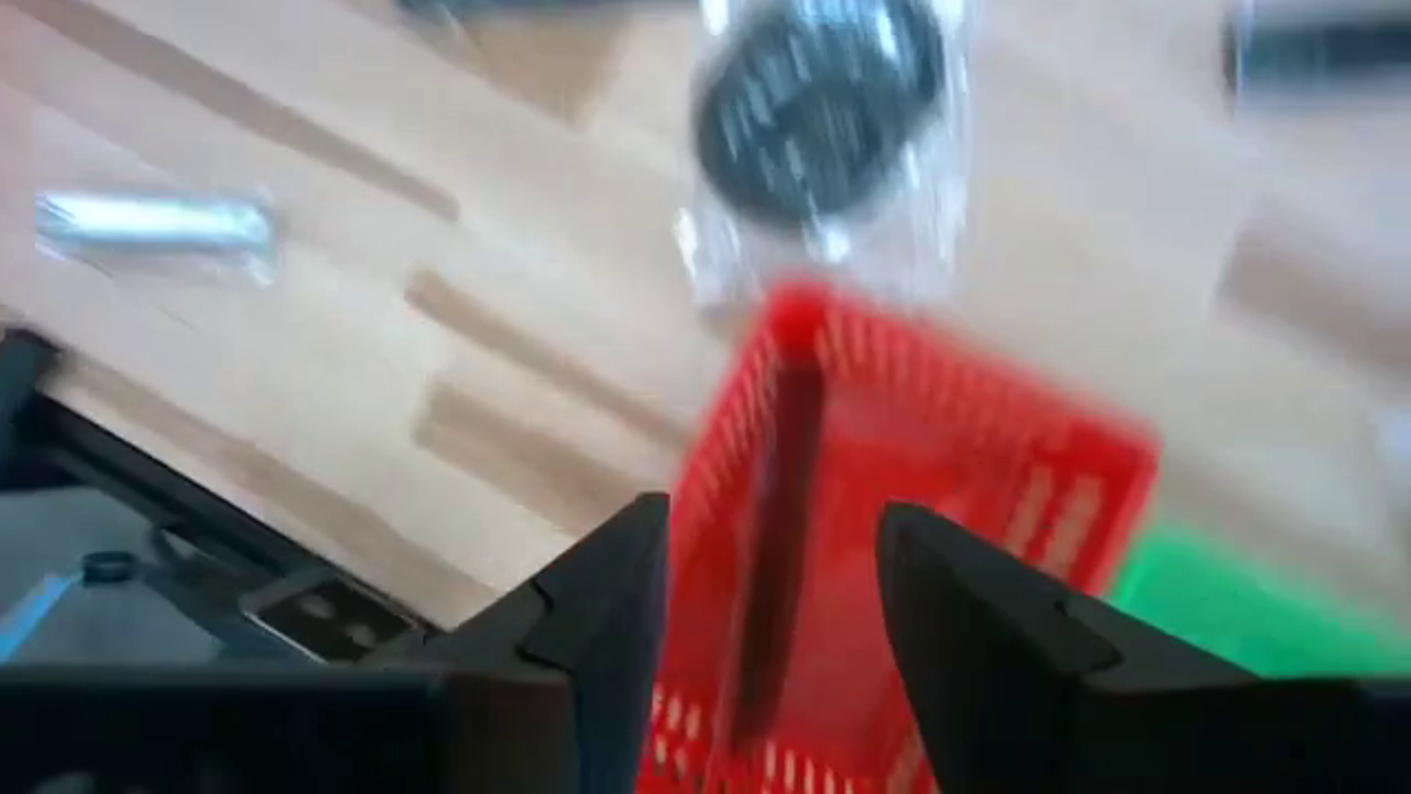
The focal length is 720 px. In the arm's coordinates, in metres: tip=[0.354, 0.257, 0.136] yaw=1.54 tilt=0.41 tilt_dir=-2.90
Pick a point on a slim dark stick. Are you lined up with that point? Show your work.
Slim dark stick: at (785, 521)
Where the gripper would land: (782, 466)
Error right in the image ≈ 0.001 m
Error up in the image ≈ -0.020 m
Image right, in the arm's axes = (cos(yaw), sin(yaw)) = (cos(1.54), sin(1.54)) = (0.031, 1.000)
Image up, in the arm's axes = (-sin(yaw), cos(yaw)) = (-1.000, 0.031)
Move = error right × image right + error up × image up = 0.001 × (0.031, 1.000) + (-0.020) × (-1.000, 0.031) = (0.020, 0.000) m
Target = tip + move = (0.354, 0.257) + (0.020, 0.000) = (0.374, 0.257) m
Length of the move = √(0.020² + 0.000²) = 0.02000 m
Lined up (within 0.02 m)? 0.02000 ≥ 0.02, so no
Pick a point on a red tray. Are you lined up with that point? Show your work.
Red tray: at (973, 486)
Where the gripper would land: (782, 466)
Error right in the image ≈ 0.065 m
Error up in the image ≈ -0.007 m
Image right, in the arm's axes = (cos(yaw), sin(yaw)) = (cos(1.54), sin(1.54)) = (0.031, 1.000)
Image up, in the arm's axes = (-sin(yaw), cos(yaw)) = (-1.000, 0.031)
Move = error right × image right + error up × image up = 0.065 × (0.031, 1.000) + (-0.007) × (-1.000, 0.031) = (0.009, 0.065) m
Target = tip + move = (0.354, 0.257) + (0.009, 0.065) = (0.363, 0.322) m
Length of the move = √(0.009² + 0.065²) = 0.066 m
Lined up (within 0.02 m)? 0.066 ≥ 0.02, so no
